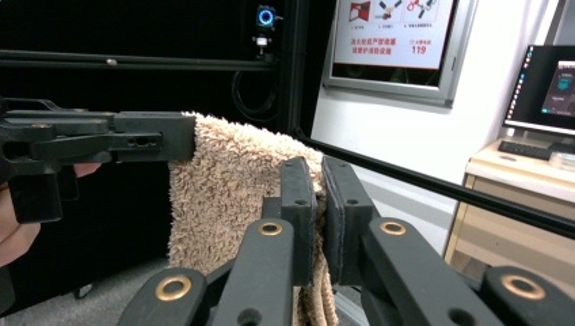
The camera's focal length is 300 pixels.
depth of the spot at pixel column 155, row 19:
103 centimetres
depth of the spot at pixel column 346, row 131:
146 centimetres
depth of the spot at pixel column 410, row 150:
126 centimetres
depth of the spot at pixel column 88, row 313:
124 centimetres
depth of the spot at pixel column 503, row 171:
104 centimetres
